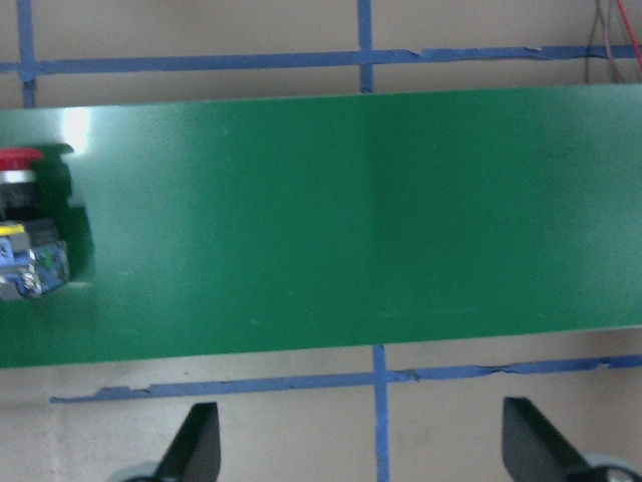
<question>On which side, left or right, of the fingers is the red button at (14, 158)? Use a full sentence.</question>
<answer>Relative to the gripper, the red button at (14, 158) is on the left.</answer>
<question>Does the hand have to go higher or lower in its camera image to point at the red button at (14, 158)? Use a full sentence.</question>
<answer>The gripper, to aim squarely at the red button at (14, 158), must move in the image up.</answer>
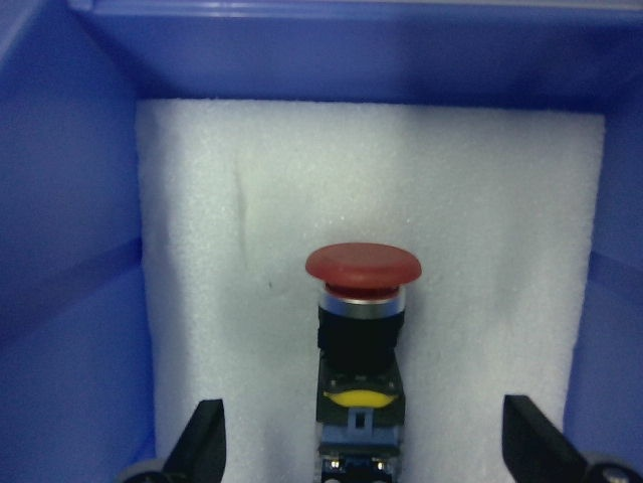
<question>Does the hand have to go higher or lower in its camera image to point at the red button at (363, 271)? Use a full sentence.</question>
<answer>The gripper, to aim squarely at the red button at (363, 271), must move in the image up.</answer>
